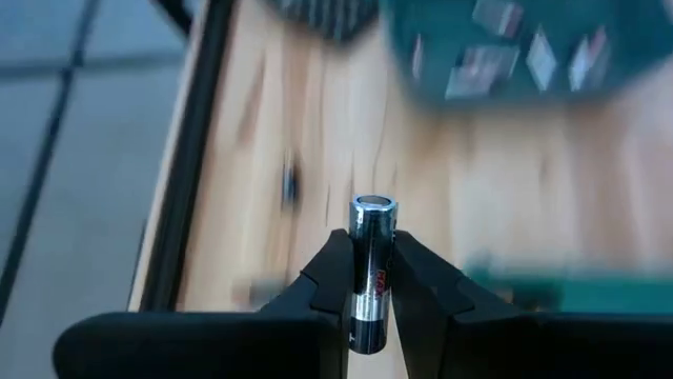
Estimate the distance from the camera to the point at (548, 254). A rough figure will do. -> The camera is 246 millimeters from the point at (548, 254).
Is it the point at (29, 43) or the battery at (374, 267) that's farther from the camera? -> The point at (29, 43), by depth.
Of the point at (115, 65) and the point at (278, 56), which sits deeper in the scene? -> I think the point at (115, 65).
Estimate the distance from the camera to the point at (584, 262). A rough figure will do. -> Approximately 240 millimeters.
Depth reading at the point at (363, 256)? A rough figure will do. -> 94 millimeters or so.
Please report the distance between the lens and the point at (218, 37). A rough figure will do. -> Roughly 355 millimeters from the viewpoint.
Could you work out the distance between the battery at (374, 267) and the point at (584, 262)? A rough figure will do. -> It comes to 222 millimeters.
